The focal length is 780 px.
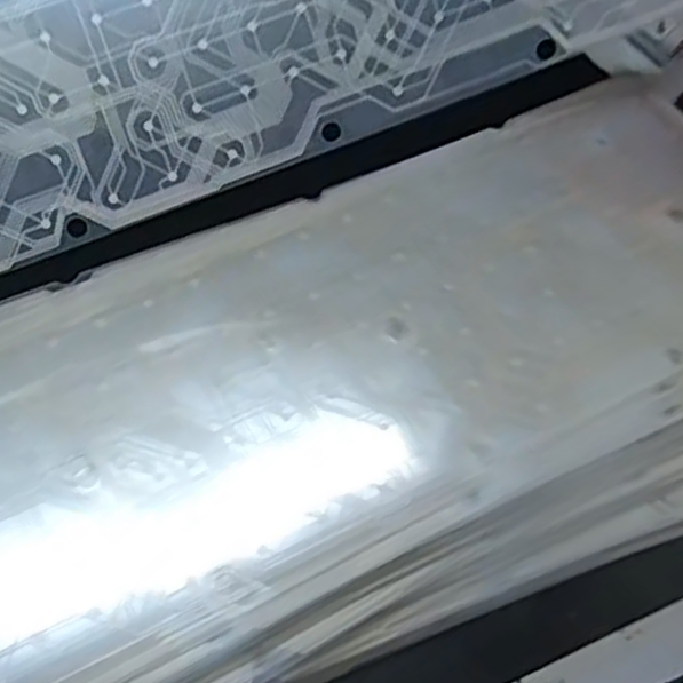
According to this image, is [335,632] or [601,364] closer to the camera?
[335,632]

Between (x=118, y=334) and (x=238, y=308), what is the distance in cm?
4.5

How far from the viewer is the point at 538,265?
12.99 inches

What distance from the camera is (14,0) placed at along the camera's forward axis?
0.276 metres

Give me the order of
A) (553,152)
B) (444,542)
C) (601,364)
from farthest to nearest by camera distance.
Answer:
(553,152), (601,364), (444,542)

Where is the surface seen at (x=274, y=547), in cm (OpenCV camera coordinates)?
(-2.2, 6.8, 24.9)

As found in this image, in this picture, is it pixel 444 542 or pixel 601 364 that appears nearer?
pixel 444 542

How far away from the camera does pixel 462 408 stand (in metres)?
0.293

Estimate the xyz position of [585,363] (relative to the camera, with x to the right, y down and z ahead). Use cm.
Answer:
(8.6, 1.2, 31.1)

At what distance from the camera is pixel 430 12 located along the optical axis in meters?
0.324

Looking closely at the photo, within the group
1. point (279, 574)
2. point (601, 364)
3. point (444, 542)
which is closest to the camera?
point (279, 574)

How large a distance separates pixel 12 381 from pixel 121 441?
0.045 meters

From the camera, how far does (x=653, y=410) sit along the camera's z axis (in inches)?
12.29

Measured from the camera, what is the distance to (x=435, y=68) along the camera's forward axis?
0.326 m

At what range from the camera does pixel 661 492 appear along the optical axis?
0.335 meters

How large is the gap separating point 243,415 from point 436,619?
0.108m

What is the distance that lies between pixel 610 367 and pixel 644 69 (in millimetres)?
229

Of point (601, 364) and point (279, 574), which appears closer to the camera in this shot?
point (279, 574)

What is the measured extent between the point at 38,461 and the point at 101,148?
4.59 inches

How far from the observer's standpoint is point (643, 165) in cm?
36.5

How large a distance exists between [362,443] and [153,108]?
0.142m

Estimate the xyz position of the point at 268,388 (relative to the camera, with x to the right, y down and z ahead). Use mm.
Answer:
(-27, 18, 280)

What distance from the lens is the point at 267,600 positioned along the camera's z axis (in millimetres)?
244
